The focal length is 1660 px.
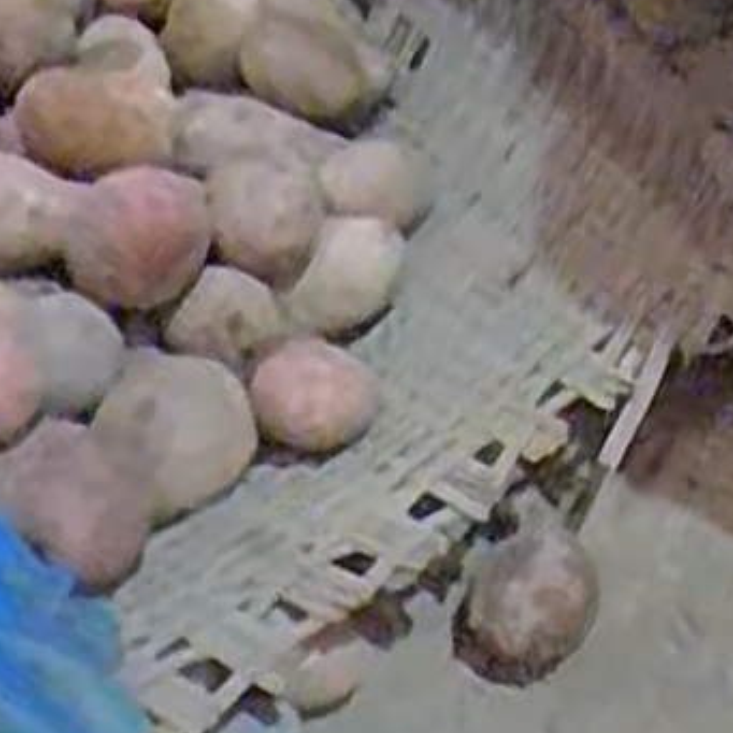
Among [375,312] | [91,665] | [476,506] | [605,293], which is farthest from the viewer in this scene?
[375,312]

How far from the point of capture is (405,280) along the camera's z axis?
69.0 centimetres

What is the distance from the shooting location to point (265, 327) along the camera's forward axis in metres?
0.621

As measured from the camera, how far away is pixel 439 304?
67.8 cm

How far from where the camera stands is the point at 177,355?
2.001 feet

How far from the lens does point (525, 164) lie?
67.5 centimetres

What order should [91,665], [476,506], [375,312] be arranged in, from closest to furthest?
[91,665] → [476,506] → [375,312]

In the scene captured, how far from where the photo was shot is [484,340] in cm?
65.6

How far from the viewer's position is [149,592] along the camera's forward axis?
56.4 centimetres

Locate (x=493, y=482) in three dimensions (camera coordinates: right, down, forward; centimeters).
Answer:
(4.4, 4.0, 56.7)

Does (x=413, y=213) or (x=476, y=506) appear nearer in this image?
(x=476, y=506)

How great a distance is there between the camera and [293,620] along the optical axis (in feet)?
1.766

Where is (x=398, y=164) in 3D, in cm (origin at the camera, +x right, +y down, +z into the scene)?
(1.4, -8.6, 69.8)

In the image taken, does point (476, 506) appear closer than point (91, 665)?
No

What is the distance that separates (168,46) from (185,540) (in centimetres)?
25.9

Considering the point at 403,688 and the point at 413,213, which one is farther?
the point at 413,213

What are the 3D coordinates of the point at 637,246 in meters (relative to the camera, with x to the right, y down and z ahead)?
(0.103, -0.046, 0.622)

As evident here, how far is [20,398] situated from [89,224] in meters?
0.093

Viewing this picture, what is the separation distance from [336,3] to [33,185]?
0.184m

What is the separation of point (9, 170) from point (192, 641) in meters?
0.202

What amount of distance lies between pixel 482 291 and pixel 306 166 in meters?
0.086

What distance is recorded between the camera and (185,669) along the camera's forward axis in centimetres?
53.1
